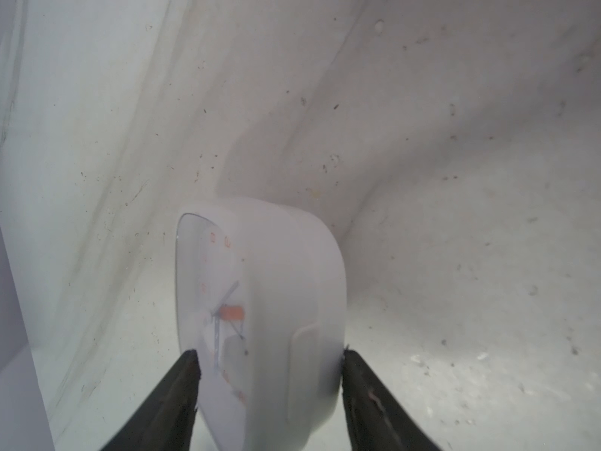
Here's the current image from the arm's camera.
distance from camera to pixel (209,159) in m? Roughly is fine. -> 0.16 metres
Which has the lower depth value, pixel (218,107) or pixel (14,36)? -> pixel (218,107)
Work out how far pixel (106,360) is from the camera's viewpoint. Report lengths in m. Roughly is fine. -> 0.24 metres
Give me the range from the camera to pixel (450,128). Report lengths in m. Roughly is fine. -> 0.11 metres
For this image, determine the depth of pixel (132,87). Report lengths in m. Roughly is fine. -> 0.18 metres
